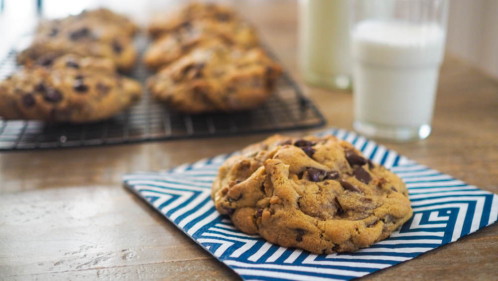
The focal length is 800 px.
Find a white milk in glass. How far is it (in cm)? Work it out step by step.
Position in the image: (395, 73)
Opposite edges: (391, 127), (400, 22)
Size in the image = √((400 − 391)² + (127 − 22)²) = 105 px
Real size ≈ 8.8 cm
Distance = focal length × real size / size in the image = 800 × 8.8 / 105 = 67.0 cm
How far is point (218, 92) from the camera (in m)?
0.697
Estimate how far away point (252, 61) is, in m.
0.727
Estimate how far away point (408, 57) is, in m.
0.651
